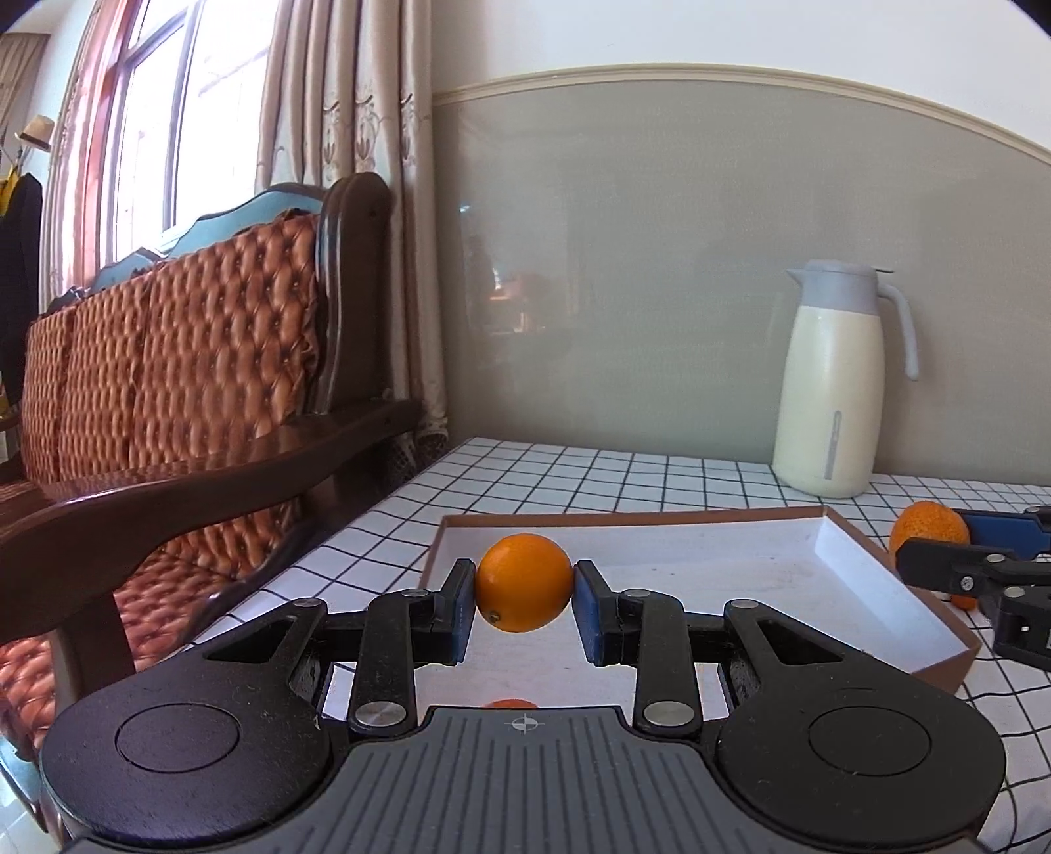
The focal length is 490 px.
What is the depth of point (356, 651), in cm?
9.1
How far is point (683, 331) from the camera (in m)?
0.630
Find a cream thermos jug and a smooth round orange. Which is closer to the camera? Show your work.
Cream thermos jug: pixel (829, 416), depth: about 46.5 cm
Smooth round orange: pixel (523, 579), depth: about 13.5 cm
Comparison: 13.5 < 46.5
Closer to the camera: smooth round orange
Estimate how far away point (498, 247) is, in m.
0.674
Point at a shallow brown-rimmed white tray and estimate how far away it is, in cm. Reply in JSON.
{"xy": [805, 561], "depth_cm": 36.4}
